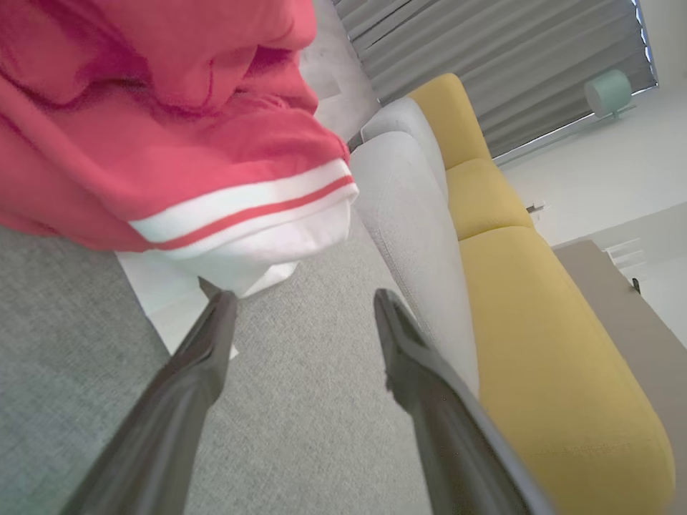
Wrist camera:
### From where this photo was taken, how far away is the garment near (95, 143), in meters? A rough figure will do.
roughly 0.09m

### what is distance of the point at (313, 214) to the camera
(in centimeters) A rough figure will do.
roughly 12cm

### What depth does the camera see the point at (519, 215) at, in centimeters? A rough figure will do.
roughly 174cm

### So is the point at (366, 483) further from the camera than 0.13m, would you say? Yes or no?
yes

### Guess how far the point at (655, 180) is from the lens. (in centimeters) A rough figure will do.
roughly 195cm

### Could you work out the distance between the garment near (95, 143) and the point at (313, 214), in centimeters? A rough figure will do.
roughly 7cm

